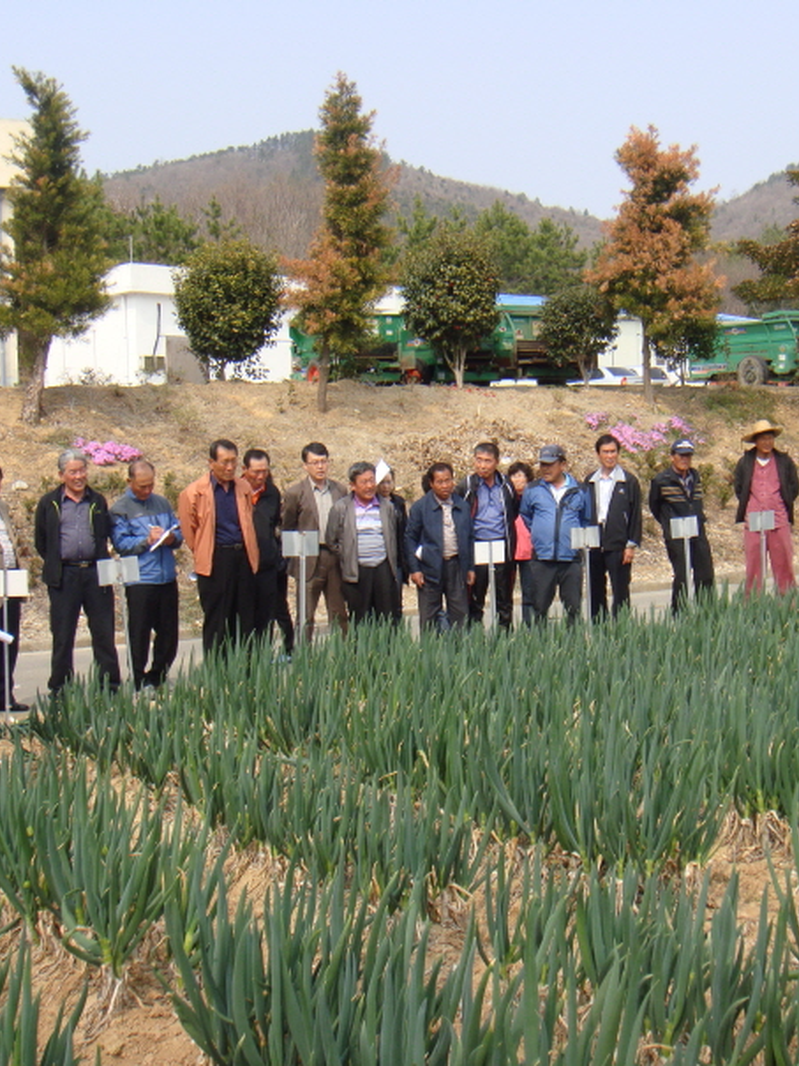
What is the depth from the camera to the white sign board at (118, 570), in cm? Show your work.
Opposite edges: (96, 570), (139, 570)
Actual span parallel to the image plane ≈ 21.6 cm
Span in the image = 139 - 96 = 43 px
Focal length ≈ 1270 px
Depth = focal length * actual span / span in the image = 1270 * 21.6 / 43 = 638.0 cm
